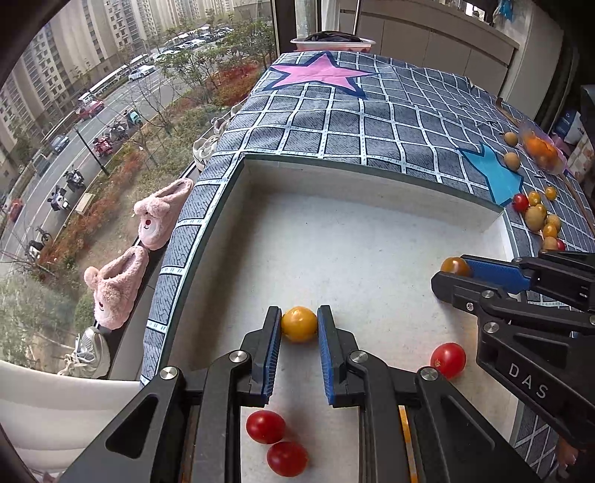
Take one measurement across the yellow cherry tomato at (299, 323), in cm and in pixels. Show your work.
Actual size ≈ 2.0 cm
Edge pixels: (299, 305), (299, 342)
Apparent size = 342 - 305 = 37 px
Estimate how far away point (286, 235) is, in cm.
15.8
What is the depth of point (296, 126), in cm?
22.0
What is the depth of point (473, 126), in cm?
24.2
